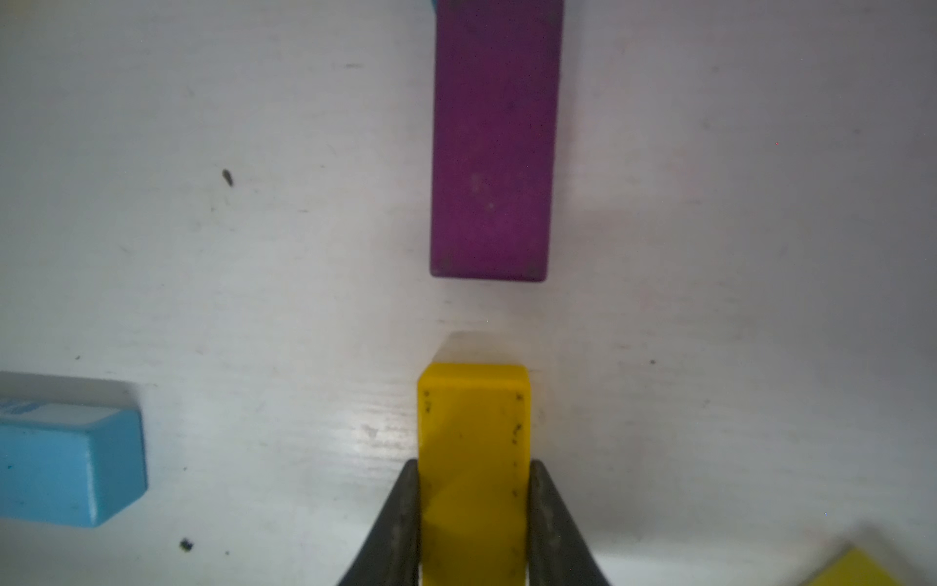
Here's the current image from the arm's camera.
- How do I reposition the tool tip sideways and up or down so it's aimed at the small flat yellow rectangular block at x=474, y=417?
- It needs 0.0 in to the right and 1.0 in up.
- How far forward is the flat purple rectangular block at x=491, y=141, measured from the fingertips along where the gripper points?
- Approx. 0.8 in.
- how much sideways and how much vertical for the gripper to target the flat purple rectangular block at x=491, y=141
- 0.2 in to the right and 3.2 in up, roughly.
